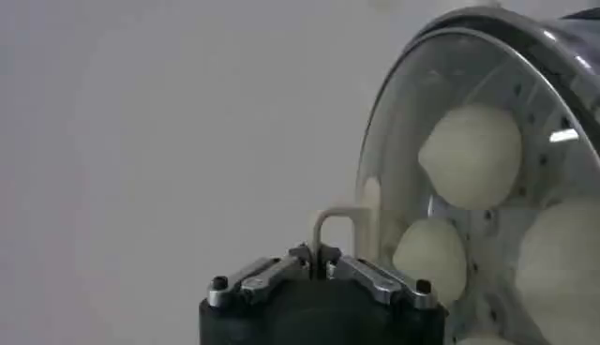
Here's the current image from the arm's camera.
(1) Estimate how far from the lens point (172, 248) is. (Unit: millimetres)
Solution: 508mm
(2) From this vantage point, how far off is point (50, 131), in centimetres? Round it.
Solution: 48cm
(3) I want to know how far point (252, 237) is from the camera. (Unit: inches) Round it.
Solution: 20in
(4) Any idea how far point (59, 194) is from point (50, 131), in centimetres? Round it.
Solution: 10cm
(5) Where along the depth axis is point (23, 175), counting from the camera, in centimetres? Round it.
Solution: 48cm
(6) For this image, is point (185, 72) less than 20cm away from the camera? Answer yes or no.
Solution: no
